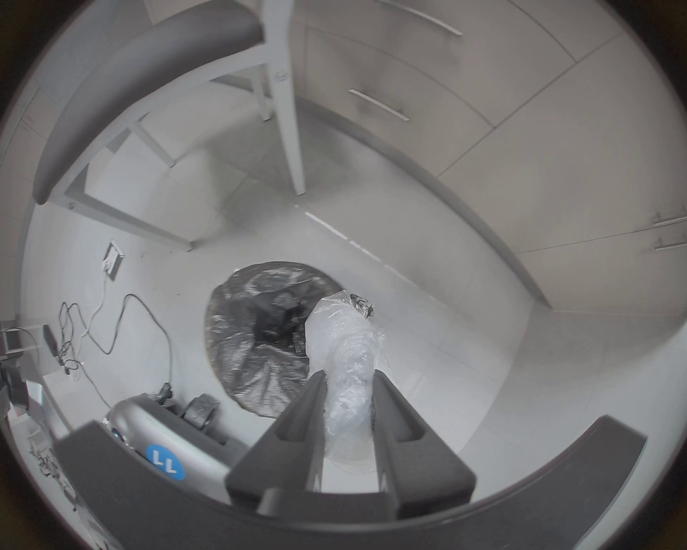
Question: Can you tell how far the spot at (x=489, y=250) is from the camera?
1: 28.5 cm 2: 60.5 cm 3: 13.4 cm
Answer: 2

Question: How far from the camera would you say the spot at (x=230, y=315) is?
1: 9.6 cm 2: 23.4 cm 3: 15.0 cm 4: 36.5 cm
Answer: 2

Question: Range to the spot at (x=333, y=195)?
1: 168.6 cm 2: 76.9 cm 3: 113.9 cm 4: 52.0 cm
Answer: 4

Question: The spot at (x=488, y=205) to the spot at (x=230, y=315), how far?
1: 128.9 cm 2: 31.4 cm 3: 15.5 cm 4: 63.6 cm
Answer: 4

